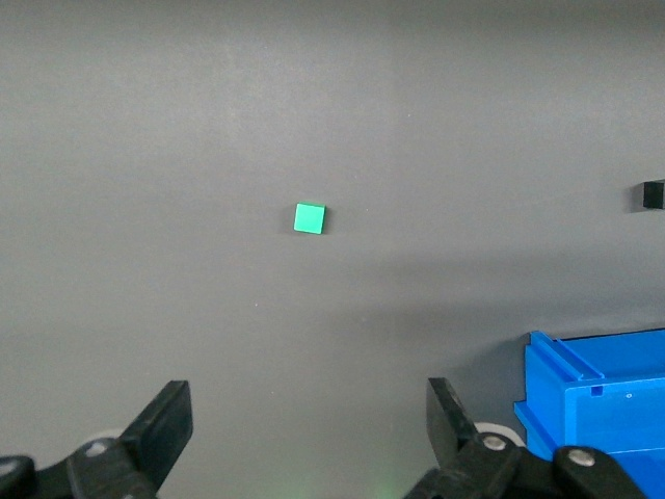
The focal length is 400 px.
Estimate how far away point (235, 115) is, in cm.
53.4
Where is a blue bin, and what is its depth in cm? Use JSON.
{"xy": [594, 389], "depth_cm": 45.8}
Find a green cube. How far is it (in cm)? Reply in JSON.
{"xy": [310, 213], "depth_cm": 54.1}
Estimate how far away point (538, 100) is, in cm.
52.6
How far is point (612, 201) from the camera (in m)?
0.551
